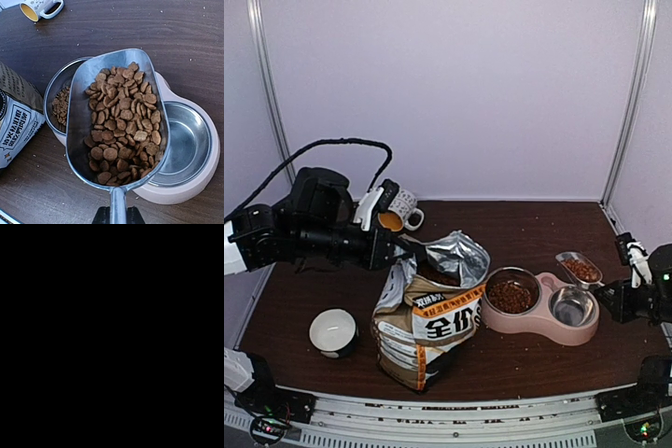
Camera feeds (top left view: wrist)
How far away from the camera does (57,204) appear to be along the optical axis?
29.5 centimetres

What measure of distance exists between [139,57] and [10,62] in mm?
500

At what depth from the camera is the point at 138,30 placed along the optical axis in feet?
1.356

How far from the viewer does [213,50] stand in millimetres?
340

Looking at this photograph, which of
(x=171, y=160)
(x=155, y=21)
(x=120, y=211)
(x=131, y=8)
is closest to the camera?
(x=120, y=211)

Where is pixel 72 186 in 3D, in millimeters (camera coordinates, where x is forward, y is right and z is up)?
(303, -68, -126)

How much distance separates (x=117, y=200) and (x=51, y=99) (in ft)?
0.902

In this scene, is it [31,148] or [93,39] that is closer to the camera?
[31,148]

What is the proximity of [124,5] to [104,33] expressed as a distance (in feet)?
0.399

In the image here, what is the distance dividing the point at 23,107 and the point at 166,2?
0.429 m

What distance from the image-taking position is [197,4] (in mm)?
409

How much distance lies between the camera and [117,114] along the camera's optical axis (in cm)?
12.2

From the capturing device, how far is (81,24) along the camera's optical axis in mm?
481

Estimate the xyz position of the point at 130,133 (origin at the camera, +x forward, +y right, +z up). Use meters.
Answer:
(0.115, 0.011, -0.013)

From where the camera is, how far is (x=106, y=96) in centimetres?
13.0

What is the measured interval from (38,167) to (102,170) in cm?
27.2

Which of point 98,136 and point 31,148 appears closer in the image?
point 98,136

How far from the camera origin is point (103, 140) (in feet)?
0.391

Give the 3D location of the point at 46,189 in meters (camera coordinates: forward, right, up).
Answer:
(0.312, -0.118, -0.140)

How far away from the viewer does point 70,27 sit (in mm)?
490

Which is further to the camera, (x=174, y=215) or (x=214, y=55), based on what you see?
(x=214, y=55)

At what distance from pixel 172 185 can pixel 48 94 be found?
246 mm

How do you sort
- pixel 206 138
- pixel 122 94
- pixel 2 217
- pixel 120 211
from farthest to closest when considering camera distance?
pixel 2 217 > pixel 206 138 > pixel 122 94 > pixel 120 211
